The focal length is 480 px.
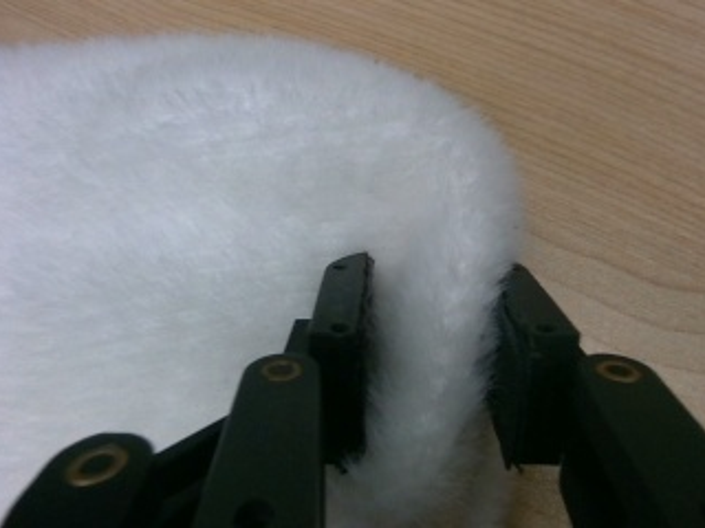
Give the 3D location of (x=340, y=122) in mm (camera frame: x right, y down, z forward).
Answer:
(-3, -33, 110)

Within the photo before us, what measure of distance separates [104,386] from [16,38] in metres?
0.13

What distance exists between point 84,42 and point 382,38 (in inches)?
3.60

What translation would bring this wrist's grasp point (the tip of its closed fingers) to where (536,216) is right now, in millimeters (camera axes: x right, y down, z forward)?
(31, -21, 9)

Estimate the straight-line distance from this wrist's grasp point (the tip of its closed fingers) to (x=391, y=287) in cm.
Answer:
1.6

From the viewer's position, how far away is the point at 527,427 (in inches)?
2.89

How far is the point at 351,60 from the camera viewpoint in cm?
12.1

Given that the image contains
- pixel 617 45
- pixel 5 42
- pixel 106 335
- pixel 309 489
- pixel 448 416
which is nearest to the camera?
pixel 309 489

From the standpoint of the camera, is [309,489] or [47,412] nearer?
[309,489]

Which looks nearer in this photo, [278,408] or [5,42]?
[278,408]

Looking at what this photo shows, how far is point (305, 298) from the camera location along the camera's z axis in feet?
0.34

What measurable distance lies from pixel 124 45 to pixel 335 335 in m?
0.11

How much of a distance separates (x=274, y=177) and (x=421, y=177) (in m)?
0.03

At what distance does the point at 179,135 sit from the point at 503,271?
0.08m

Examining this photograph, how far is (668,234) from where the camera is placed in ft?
0.37

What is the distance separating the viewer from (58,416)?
0.339 ft

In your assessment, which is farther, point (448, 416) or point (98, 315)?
point (98, 315)

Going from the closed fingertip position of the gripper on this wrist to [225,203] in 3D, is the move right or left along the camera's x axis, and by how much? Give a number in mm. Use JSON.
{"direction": "left", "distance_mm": 45}

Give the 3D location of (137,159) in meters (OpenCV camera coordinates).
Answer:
(-0.052, -0.025, 0.118)

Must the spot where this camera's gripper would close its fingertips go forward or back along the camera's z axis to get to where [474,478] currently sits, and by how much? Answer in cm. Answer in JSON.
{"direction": "back", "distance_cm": 2.3}

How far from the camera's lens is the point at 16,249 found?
0.12 metres

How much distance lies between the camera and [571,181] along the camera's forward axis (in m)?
0.12

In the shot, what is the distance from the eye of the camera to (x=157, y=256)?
109mm

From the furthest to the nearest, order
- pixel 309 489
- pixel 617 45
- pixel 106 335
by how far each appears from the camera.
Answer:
pixel 617 45 → pixel 106 335 → pixel 309 489

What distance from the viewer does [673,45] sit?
0.13 m

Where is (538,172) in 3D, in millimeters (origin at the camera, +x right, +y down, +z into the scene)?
(49, -24, 123)

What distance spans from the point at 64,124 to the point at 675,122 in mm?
158
